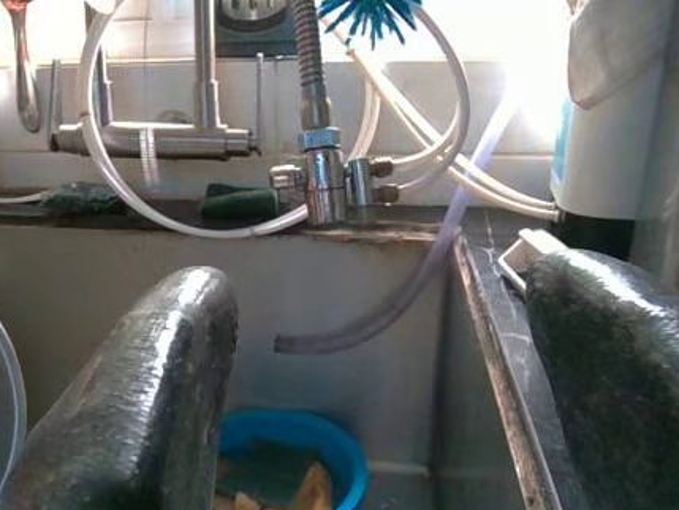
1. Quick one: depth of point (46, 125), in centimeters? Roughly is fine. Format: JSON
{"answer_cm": 58}
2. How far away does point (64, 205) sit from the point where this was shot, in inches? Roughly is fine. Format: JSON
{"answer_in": 21}
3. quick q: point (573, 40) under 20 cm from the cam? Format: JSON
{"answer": false}
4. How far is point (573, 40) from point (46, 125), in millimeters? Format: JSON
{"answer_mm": 458}
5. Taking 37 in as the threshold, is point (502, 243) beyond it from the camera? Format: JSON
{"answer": false}
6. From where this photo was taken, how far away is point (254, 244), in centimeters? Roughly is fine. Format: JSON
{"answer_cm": 52}
